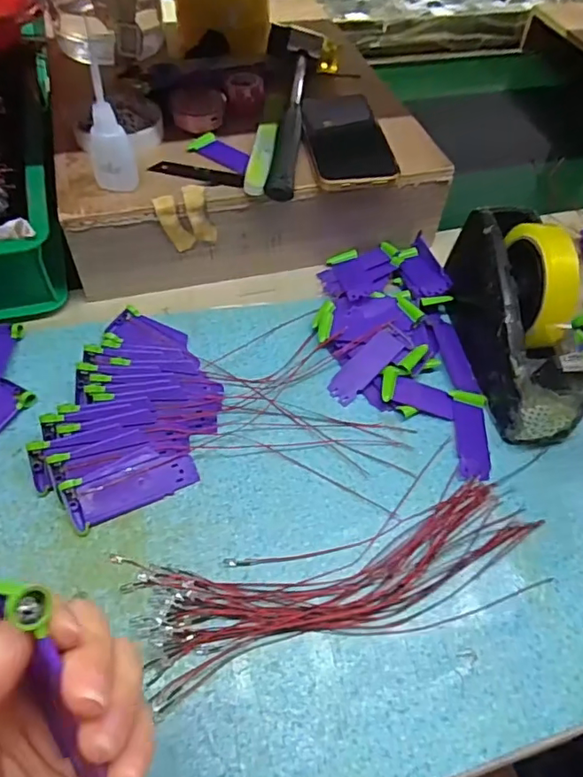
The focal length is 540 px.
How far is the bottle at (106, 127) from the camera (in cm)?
41.0
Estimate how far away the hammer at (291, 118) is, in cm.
50.5
